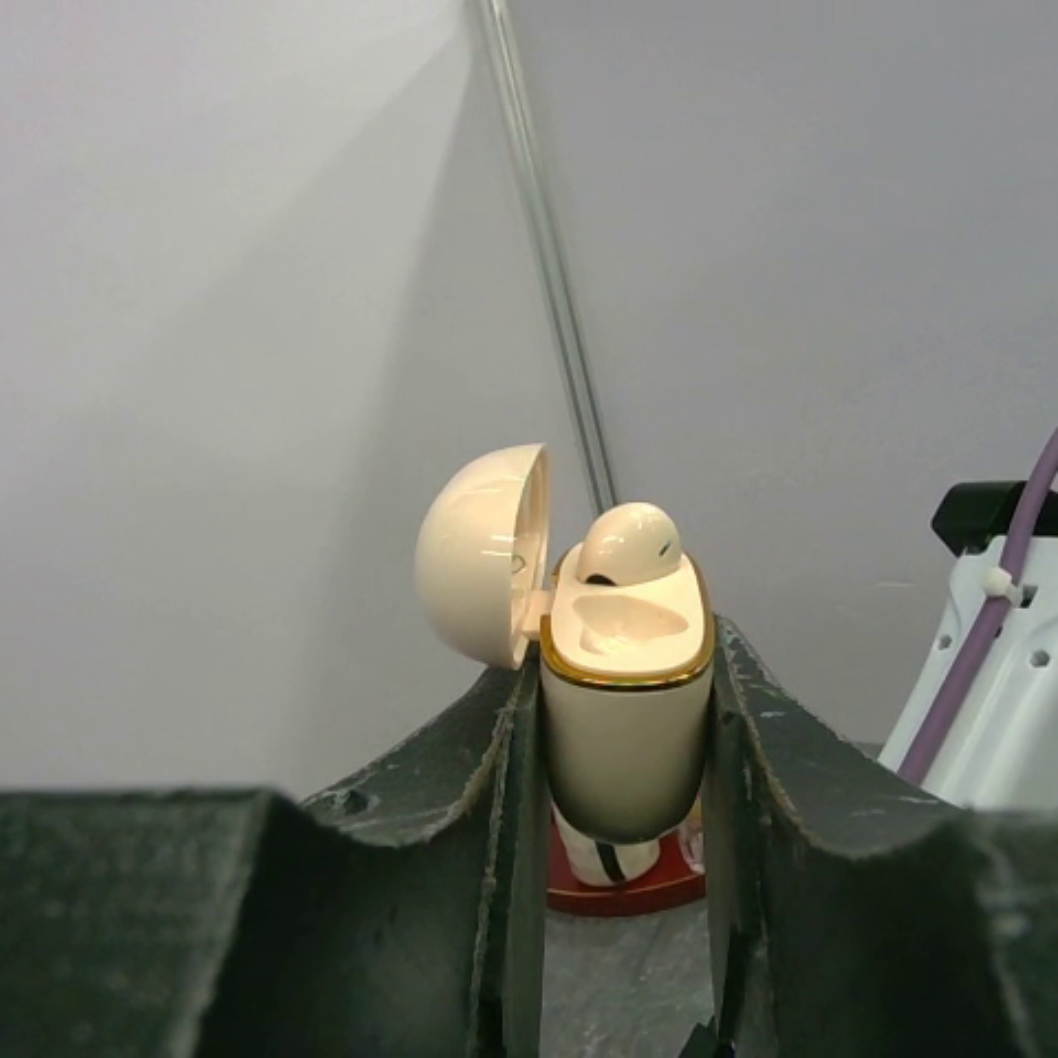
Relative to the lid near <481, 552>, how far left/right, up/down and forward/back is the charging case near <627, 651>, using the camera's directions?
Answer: 0.022 meters to the right, 0.014 meters down, 0.005 meters back
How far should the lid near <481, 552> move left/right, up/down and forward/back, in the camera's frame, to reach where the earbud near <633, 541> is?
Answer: 0.023 meters to the right, 0.002 meters up, 0.009 meters forward
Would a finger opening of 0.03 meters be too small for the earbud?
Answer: no
